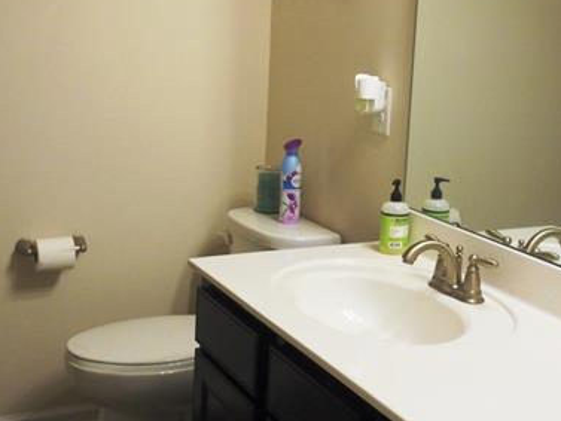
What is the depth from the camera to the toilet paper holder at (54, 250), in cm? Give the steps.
Edges: (13, 253), (87, 248)
True size across the line of sight ≈ 22.3 cm
Size in pixels = √((87 − 13)² + (253 − 248)²) = 74 px
Focal length ≈ 860 px
Depth = focal length × true size ÷ size in pixels = 860 × 22.3 ÷ 74 = 259.2 cm
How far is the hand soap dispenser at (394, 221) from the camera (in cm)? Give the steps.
Edges: (398, 178), (393, 255)
True size across the line of sight ≈ 19.2 cm
Size in pixels = √((398 − 393)² + (255 − 178)²) = 77 px
Depth = focal length × true size ÷ size in pixels = 860 × 19.2 ÷ 77 = 214.4 cm
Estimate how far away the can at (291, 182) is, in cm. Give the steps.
Edges: (292, 138), (289, 225)
True size across the line of sight ≈ 26.0 cm
Size in pixels = √((292 − 289)² + (225 − 138)²) = 87 px
Depth = focal length × true size ÷ size in pixels = 860 × 26.0 ÷ 87 = 257.0 cm
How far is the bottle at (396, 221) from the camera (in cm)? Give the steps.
Edges: (398, 178), (393, 255)
True size across the line of sight ≈ 19.2 cm
Size in pixels = √((398 − 393)² + (255 − 178)²) = 77 px
Depth = focal length × true size ÷ size in pixels = 860 × 19.2 ÷ 77 = 214.4 cm
